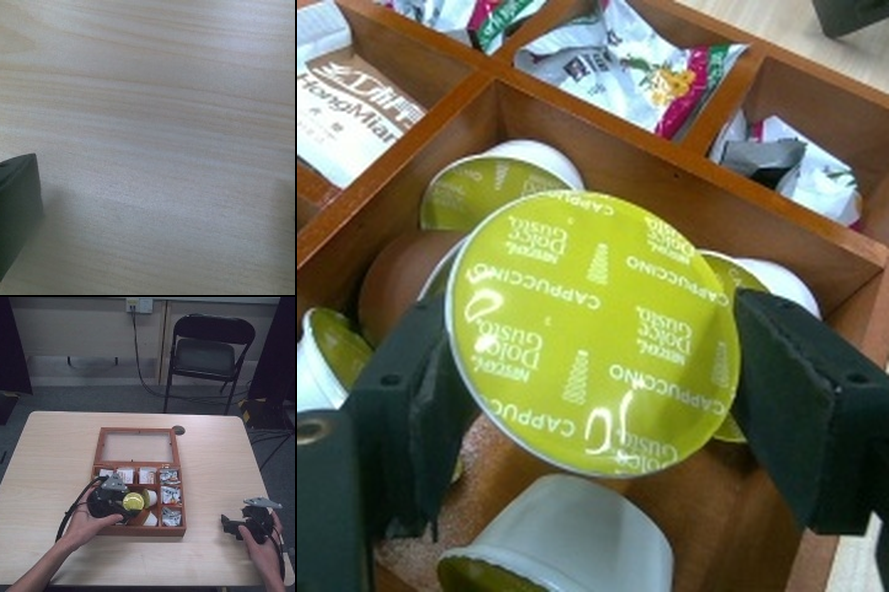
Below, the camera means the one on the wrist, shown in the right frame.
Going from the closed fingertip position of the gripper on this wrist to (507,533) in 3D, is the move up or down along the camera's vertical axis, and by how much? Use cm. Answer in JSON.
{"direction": "down", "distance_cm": 3.9}

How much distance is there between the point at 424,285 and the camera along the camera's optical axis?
0.12m

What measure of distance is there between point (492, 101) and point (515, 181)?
0.03 meters

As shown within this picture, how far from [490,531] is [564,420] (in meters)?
0.04

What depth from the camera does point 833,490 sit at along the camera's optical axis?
2.93 inches

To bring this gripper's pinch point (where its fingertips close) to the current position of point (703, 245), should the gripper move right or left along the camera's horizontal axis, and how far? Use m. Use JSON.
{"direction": "right", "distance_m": 0.033}

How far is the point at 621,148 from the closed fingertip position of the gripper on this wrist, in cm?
6.4

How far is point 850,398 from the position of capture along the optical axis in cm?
7.0

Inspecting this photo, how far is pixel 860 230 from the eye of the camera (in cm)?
17.7

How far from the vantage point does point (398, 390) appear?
0.07 metres

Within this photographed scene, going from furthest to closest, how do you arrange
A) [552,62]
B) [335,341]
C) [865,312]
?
[552,62], [865,312], [335,341]

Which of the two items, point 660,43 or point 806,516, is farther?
point 660,43

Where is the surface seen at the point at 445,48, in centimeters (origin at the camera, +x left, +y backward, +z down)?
(4.5, -16.0, -7.6)

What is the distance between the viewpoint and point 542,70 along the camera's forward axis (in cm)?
16.5

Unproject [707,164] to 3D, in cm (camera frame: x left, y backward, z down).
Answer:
(-3.1, -15.1, -3.6)

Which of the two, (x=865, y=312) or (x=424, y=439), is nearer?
(x=424, y=439)

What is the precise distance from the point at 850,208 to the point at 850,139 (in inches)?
1.10

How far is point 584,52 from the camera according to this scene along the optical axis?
0.18 m

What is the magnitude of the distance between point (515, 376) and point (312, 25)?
143 mm

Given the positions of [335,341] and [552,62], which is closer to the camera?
[335,341]

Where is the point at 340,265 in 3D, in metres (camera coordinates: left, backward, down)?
(0.062, -0.127, -0.008)

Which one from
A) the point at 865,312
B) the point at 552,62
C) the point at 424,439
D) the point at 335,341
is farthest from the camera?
the point at 552,62

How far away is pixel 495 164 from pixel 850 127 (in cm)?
12.1

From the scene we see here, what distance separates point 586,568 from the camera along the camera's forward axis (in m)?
0.10

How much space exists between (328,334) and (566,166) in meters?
0.08

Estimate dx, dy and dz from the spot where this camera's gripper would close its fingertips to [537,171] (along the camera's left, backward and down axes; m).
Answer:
(0.015, -0.025, -0.040)

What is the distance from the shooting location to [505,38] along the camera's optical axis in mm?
167
